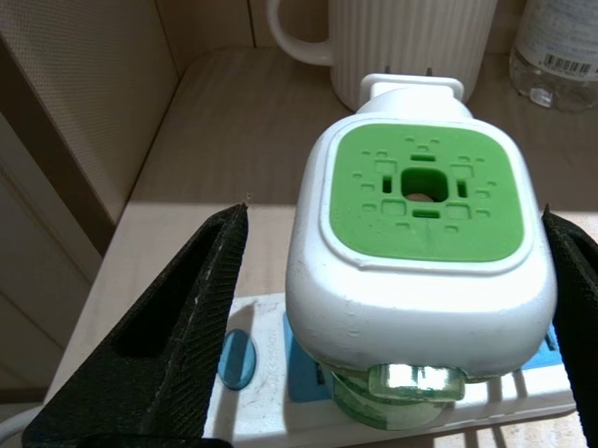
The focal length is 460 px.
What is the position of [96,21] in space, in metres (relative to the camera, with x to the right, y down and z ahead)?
(-0.086, -0.087, 0.212)

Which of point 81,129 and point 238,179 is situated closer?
point 81,129

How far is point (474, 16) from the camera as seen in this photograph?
0.723 ft

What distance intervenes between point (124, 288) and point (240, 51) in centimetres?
18.7

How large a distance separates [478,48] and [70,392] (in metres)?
0.25

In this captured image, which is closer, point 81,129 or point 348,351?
point 348,351

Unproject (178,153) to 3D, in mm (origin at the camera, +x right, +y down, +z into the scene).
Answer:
(-63, -37, 258)

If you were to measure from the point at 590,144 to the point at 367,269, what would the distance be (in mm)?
234

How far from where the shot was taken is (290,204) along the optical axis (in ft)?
0.76

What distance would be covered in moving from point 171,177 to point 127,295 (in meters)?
0.07

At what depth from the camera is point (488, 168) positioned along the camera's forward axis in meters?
0.09

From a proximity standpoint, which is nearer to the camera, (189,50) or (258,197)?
(258,197)

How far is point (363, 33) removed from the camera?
0.759ft

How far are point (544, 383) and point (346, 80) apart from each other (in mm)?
184

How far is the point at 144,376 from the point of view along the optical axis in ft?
0.24

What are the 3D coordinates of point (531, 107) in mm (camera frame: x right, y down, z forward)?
(143, -72, 272)

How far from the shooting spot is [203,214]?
0.23m

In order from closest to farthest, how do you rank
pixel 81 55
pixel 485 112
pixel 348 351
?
1. pixel 348 351
2. pixel 81 55
3. pixel 485 112

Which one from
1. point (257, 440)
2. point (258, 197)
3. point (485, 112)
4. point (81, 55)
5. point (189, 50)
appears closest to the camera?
point (257, 440)

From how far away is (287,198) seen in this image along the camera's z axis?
23.4cm

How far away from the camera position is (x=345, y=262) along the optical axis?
84mm

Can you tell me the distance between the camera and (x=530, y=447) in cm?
14.8

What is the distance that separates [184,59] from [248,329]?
0.21 meters
